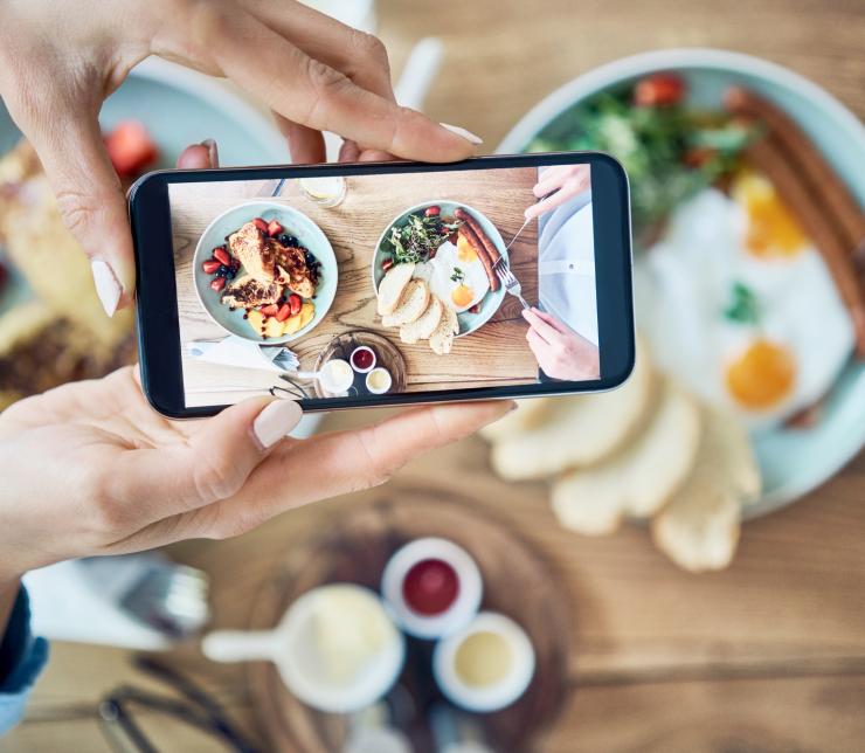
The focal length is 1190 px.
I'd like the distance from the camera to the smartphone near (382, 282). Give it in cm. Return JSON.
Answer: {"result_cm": 38.7}
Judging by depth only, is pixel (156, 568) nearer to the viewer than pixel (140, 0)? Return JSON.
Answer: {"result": false}
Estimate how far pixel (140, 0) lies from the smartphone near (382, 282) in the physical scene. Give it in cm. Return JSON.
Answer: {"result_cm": 11.9}
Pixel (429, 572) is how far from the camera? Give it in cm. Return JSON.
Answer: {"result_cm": 49.8}
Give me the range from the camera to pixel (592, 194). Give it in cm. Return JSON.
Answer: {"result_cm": 39.1}
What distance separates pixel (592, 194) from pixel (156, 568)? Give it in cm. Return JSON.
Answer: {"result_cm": 24.4}
